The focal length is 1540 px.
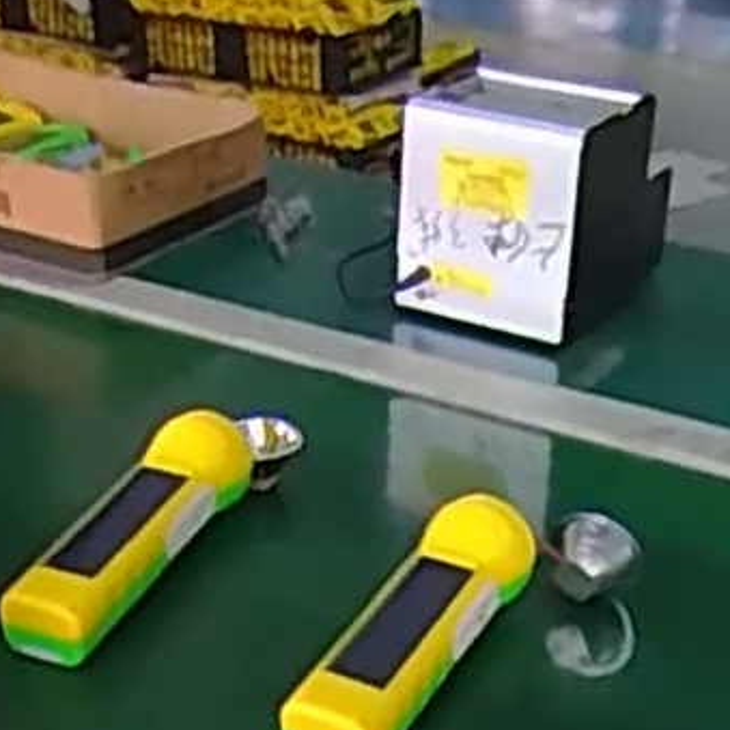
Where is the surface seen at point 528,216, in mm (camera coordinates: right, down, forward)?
(102, -93, 965)

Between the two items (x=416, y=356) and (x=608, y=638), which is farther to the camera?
(x=416, y=356)

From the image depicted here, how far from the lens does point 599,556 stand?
0.726 meters

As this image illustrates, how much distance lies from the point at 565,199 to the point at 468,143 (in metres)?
0.069

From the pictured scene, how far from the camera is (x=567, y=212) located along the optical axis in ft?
3.132

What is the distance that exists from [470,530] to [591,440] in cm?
18.5

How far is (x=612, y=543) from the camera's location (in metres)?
0.729

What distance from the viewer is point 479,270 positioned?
0.995 m

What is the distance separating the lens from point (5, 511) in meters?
0.895

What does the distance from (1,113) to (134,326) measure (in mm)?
329

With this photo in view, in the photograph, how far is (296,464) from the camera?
32.23 inches

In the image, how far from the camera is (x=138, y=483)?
0.760 meters

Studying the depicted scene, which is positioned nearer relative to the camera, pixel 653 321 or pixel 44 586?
pixel 44 586

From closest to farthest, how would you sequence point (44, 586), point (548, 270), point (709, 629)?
point (44, 586)
point (709, 629)
point (548, 270)

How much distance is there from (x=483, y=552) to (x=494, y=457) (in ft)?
1.052

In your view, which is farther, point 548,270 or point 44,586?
point 548,270

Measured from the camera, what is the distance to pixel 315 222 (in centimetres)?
117.9

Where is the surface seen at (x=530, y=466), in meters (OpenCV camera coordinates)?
(0.110, 0.067, 1.025)

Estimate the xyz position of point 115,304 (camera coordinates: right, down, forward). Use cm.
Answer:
(-16.9, -4.1, 104.5)

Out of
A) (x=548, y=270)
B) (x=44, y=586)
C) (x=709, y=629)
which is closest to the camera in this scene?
(x=44, y=586)

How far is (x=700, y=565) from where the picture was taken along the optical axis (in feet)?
2.798

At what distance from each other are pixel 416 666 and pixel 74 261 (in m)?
0.507
